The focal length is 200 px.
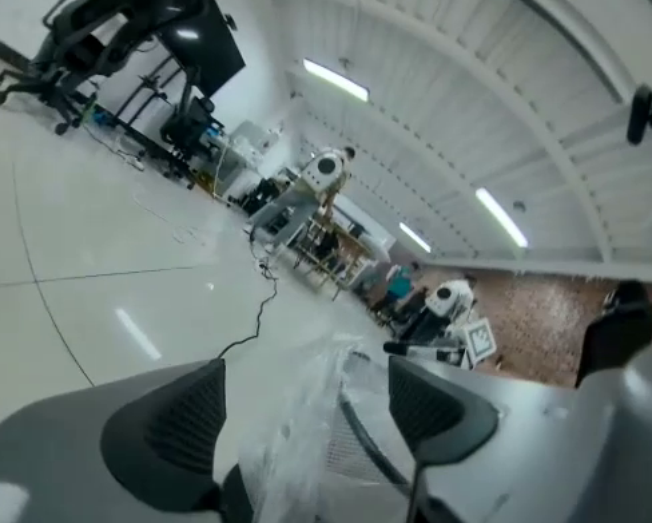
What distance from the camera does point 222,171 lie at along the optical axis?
317.7 centimetres

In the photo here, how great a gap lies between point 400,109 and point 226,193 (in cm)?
308.4

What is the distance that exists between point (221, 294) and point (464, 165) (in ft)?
12.42

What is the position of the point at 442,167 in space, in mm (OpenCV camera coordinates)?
(2100, -1681, 3187)

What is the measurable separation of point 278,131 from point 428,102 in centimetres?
349.8

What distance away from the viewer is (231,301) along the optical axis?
2.294ft

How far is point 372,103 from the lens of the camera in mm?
2967

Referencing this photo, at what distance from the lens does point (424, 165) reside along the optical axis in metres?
3.51

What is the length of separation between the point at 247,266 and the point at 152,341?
2.982 ft

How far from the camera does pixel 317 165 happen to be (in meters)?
1.93

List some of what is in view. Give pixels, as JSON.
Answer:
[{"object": "bag", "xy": [287, 476]}]

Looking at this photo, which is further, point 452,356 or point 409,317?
point 409,317

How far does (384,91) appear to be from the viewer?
8.461 feet

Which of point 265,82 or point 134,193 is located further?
point 265,82

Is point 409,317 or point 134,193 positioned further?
point 409,317

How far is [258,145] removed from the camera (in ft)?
11.04

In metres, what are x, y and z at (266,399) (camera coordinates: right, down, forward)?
(-0.137, 0.323, 0.405)

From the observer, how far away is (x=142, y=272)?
43.3cm
